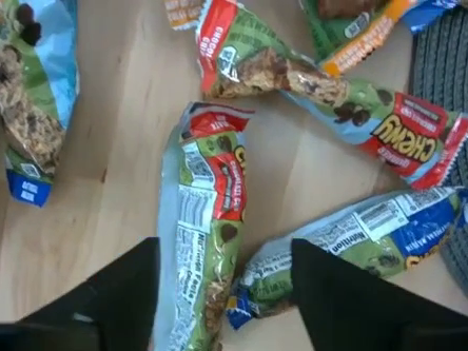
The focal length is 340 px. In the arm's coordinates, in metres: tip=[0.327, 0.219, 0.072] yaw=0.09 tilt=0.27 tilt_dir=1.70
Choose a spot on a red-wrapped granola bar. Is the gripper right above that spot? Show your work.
Red-wrapped granola bar: pixel (202, 211)
Spot straight below the gripper: (219, 230)
Offset right in the picture: about -0.007 m
Offset up in the picture: about 0.008 m
Picture right, in the arm's axes = (cos(yaw), sin(yaw)) = (cos(0.09), sin(0.09)) = (0.996, 0.090)
Picture up, in the arm's axes = (-sin(yaw), cos(yaw)) = (-0.090, 0.996)
Move = offset right * picture right + offset up * picture up = -0.007 * (0.996, 0.090) + 0.008 * (-0.090, 0.996) = (-0.008, 0.007) m
New position = tip + move = (0.327, 0.219) + (-0.008, 0.007) = (0.319, 0.226) m
Distance to move = sqrt((-0.008)^2 + 0.007^2) = 0.011 m
Lined up (within 0.02 m)? 0.011 < 0.02, so yes
